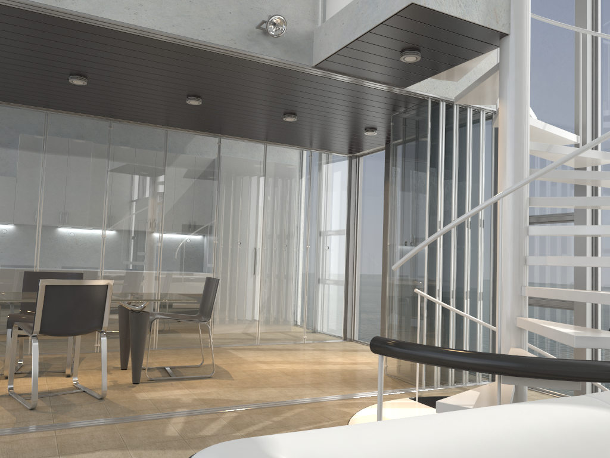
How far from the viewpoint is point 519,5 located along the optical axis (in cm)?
358

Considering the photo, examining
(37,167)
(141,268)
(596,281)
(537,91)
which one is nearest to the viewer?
(596,281)

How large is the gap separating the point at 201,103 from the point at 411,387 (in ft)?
11.3

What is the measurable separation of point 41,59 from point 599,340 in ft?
14.6

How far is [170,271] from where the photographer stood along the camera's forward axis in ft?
21.2

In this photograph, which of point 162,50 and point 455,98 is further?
point 455,98

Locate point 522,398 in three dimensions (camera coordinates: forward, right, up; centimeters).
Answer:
(342, 141, -110)

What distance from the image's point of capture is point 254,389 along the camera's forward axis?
14.9ft

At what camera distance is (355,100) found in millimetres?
5144

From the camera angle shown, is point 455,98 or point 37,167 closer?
point 455,98

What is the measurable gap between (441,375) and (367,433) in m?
4.03

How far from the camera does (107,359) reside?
221 inches

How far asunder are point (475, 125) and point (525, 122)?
178cm

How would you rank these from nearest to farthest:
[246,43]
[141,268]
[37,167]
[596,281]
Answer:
1. [246,43]
2. [596,281]
3. [37,167]
4. [141,268]

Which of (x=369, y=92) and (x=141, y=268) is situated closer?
(x=369, y=92)

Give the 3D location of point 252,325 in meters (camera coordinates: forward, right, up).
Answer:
(6.93, -0.69, -1.27)

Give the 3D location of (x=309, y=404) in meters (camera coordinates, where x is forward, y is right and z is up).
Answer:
(4.13, 0.03, -1.37)

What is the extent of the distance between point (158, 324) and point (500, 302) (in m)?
4.69

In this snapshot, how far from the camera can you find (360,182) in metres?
7.71

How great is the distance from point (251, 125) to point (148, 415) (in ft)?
11.9

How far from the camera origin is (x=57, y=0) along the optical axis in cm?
343

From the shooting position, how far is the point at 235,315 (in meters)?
6.80

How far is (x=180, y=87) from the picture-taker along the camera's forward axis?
4949 millimetres
